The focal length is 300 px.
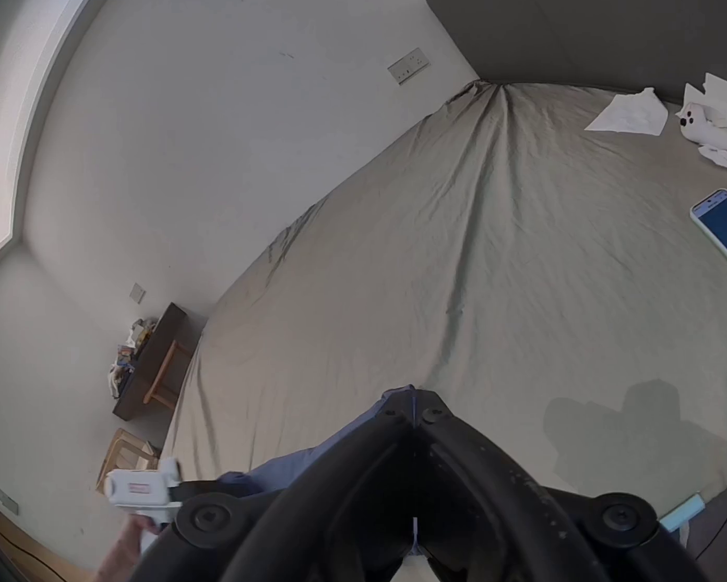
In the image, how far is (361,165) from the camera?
135.4 centimetres

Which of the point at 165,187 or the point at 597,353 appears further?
the point at 165,187

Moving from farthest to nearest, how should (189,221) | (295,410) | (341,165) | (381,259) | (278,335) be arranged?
(189,221), (341,165), (278,335), (381,259), (295,410)

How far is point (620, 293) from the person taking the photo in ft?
0.768

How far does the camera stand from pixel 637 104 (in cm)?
30.9

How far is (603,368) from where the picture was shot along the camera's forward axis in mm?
214

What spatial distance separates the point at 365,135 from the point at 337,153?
161mm

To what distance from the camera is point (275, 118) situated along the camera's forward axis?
1.202 metres

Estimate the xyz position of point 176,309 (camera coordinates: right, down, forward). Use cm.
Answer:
(-131.4, 15.0, 184.2)

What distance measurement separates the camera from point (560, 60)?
18.59 inches

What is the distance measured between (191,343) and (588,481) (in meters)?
2.268

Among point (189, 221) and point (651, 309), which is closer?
point (651, 309)

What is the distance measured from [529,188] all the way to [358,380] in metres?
0.436

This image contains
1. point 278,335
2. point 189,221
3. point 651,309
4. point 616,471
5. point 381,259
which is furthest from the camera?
point 189,221

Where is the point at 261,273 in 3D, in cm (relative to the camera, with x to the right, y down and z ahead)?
(-48.0, -7.3, 135.1)

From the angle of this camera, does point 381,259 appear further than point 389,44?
No

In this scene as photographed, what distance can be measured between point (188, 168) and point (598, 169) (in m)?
1.692

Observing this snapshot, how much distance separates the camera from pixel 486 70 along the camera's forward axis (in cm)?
91.0

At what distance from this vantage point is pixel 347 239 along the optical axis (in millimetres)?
861

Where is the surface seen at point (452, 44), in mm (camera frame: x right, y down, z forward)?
(354, -1115, 983)

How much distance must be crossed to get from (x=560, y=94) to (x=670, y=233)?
0.579 meters

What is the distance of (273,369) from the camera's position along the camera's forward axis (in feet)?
2.276

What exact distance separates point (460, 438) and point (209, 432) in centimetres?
92.4
